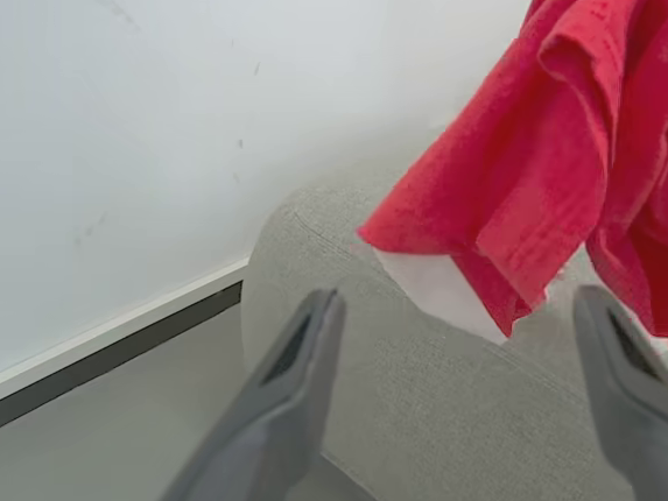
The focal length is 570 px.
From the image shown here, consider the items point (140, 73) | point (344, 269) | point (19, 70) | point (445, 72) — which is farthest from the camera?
point (445, 72)

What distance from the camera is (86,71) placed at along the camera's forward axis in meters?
0.597

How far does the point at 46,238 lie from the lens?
64.9 cm

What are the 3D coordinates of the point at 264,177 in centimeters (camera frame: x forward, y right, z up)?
(82.2, -9.2, 10.1)

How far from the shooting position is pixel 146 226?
72.6 cm

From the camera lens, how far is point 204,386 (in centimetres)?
78.2

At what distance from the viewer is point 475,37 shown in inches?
39.64

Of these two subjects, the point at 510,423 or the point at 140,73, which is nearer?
the point at 510,423

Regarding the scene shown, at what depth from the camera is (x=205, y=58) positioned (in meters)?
0.677

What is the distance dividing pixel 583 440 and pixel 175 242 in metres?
0.566

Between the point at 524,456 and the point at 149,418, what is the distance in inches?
20.39

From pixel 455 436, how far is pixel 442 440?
0.041ft

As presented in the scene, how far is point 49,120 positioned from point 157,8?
0.153m

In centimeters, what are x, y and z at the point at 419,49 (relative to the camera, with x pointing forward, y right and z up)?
(91.8, 13.9, 32.8)

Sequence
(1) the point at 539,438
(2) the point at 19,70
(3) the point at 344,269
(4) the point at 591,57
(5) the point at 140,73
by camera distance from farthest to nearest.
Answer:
(5) the point at 140,73
(2) the point at 19,70
(3) the point at 344,269
(1) the point at 539,438
(4) the point at 591,57

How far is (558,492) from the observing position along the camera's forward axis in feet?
1.191

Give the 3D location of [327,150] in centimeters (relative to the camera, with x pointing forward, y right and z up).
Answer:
(88.3, -0.7, 15.2)

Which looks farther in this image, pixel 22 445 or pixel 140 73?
pixel 22 445

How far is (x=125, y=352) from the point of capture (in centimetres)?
78.7

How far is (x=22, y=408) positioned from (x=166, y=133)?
1.165 ft

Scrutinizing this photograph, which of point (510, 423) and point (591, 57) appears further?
point (510, 423)

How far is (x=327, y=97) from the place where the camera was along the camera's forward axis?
0.830 meters

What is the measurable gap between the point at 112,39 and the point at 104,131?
0.093 meters
